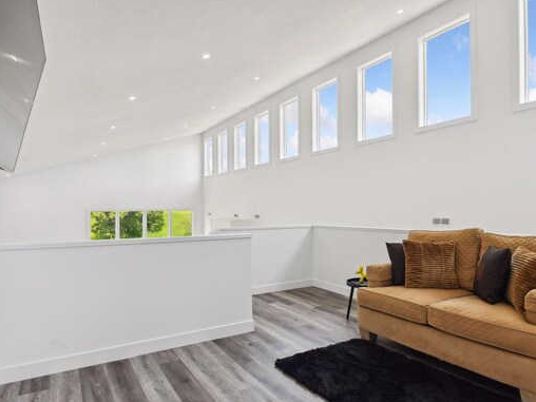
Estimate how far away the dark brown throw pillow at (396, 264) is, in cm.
343.6
